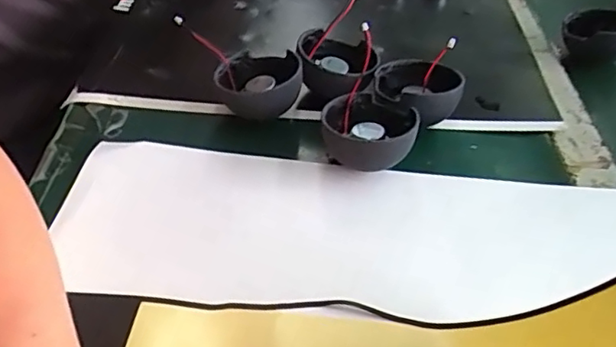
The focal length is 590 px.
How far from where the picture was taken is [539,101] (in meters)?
0.456

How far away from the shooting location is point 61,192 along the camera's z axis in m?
0.370

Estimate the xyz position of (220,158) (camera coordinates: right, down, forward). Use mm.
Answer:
(-58, -10, 394)

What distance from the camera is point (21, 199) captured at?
0.292 metres

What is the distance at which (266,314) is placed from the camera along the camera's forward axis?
305mm

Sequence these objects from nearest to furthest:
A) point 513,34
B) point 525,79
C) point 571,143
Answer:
1. point 571,143
2. point 525,79
3. point 513,34

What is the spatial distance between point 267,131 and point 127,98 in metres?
0.108

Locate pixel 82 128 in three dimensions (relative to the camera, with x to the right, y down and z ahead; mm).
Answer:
(-155, -31, 407)

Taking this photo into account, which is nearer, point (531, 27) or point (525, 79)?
point (525, 79)

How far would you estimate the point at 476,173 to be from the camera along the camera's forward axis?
399 millimetres

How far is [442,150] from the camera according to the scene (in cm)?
42.1

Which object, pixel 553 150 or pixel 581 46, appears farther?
pixel 581 46

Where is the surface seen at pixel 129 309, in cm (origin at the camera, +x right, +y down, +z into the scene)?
(-9.2, 7.0, 30.5)

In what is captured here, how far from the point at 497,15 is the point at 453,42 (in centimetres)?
25.3

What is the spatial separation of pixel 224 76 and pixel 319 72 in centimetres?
6.9

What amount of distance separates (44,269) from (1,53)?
40.7 centimetres

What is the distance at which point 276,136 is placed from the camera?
1.380ft

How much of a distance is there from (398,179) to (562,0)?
1.645ft

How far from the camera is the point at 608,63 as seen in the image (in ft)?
1.733

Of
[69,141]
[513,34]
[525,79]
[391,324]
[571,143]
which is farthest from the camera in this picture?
[513,34]

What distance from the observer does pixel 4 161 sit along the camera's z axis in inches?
12.25

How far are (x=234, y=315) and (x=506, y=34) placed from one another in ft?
1.295

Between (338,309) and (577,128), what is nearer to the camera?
(338,309)
